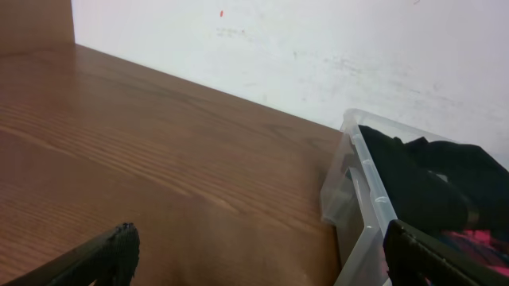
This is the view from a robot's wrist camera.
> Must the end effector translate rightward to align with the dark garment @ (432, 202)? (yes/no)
Yes
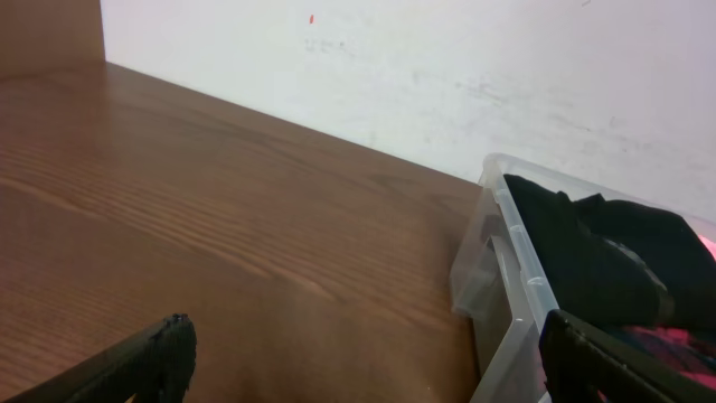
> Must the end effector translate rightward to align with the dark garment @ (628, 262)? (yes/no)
Yes
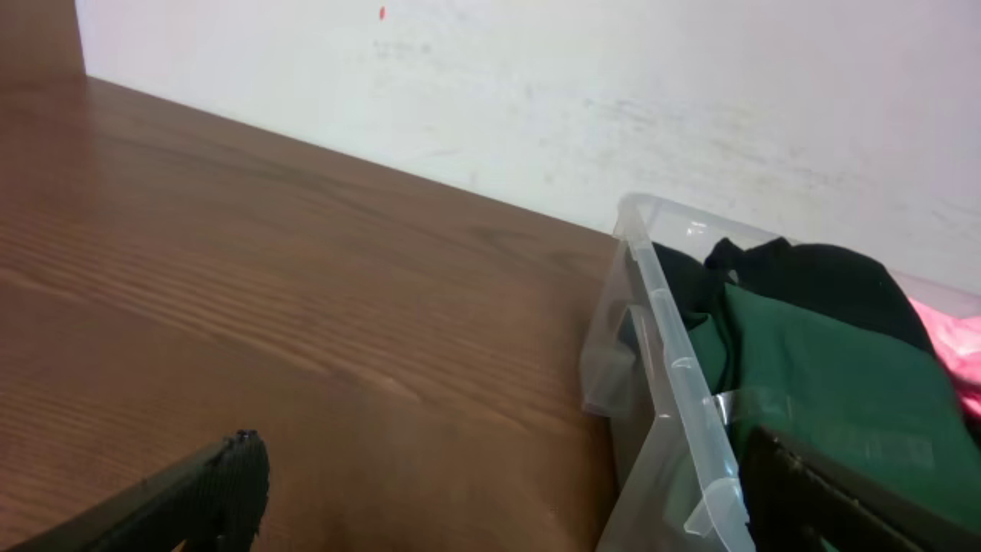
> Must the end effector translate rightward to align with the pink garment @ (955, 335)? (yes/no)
Yes
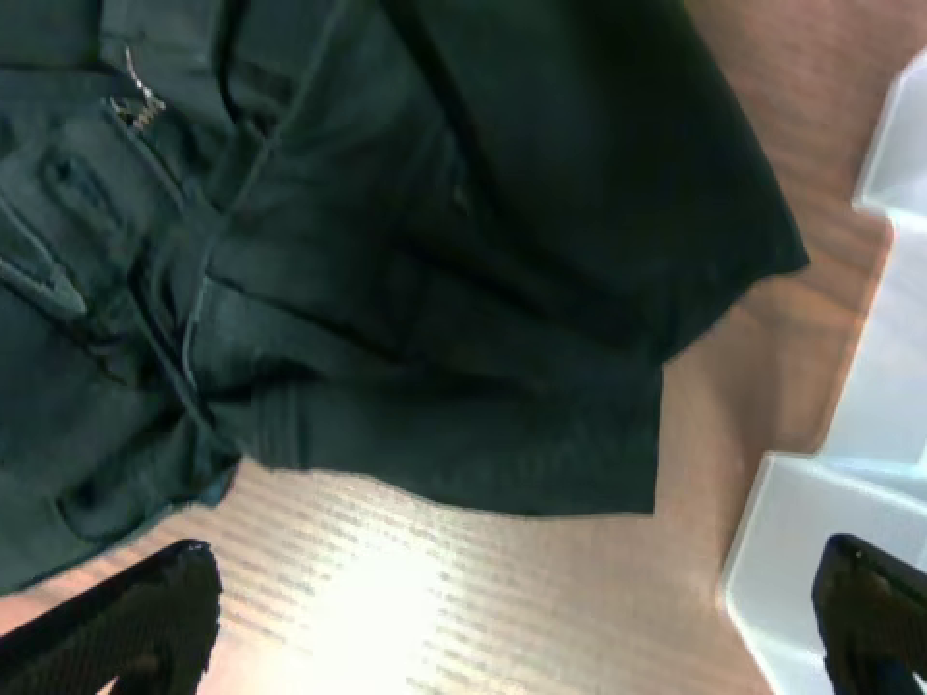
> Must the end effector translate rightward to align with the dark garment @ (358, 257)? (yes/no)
No
